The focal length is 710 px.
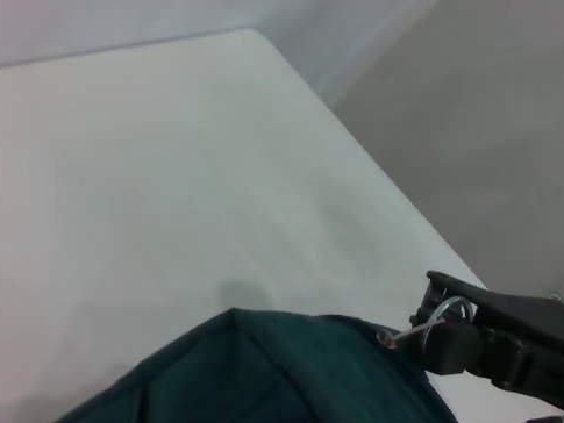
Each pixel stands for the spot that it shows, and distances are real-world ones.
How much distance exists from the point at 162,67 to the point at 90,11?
0.398ft

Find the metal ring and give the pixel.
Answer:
[449,312]

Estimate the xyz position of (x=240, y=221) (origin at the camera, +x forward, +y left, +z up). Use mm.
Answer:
(561, 33, -8)

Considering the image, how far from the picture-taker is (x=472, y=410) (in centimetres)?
62.0

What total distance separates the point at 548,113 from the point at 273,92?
92.5 cm

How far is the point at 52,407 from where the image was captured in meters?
0.360

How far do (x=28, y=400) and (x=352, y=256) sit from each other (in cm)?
35.3

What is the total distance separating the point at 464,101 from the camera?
1521 mm

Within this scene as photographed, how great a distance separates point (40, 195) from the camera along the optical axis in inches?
17.25

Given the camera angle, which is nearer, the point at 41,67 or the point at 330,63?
the point at 41,67

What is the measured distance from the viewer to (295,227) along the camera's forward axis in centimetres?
61.1

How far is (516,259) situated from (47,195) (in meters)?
1.359

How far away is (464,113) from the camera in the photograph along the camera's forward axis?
5.015 ft

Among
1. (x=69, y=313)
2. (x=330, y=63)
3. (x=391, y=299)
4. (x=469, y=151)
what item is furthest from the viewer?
(x=469, y=151)

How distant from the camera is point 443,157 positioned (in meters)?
1.579

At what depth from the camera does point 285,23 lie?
85.2 cm

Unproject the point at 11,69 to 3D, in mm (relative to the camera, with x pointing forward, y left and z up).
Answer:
(489, 187, 98)

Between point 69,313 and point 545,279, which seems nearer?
point 69,313
